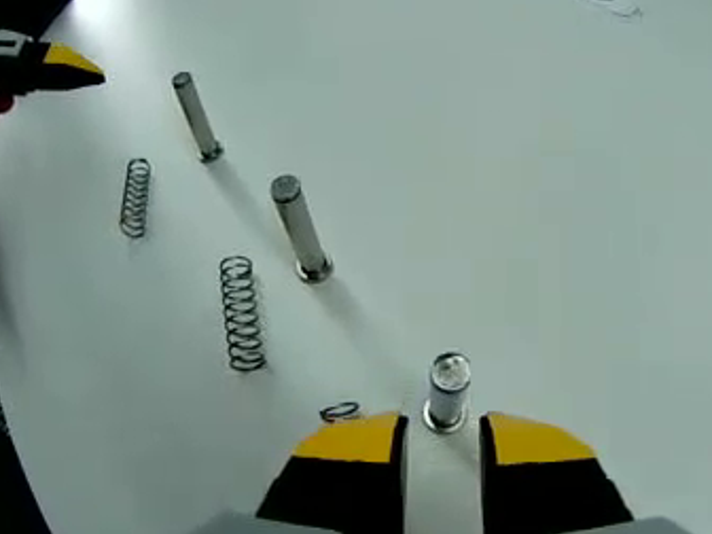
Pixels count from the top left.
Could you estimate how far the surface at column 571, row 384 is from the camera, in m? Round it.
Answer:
0.17 m
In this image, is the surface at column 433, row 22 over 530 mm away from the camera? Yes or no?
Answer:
no
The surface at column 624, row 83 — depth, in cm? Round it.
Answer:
26 cm
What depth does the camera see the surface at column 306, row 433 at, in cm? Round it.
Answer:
17 cm
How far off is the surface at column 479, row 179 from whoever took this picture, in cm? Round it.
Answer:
23 cm
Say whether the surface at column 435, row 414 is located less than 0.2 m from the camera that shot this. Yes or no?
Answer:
yes
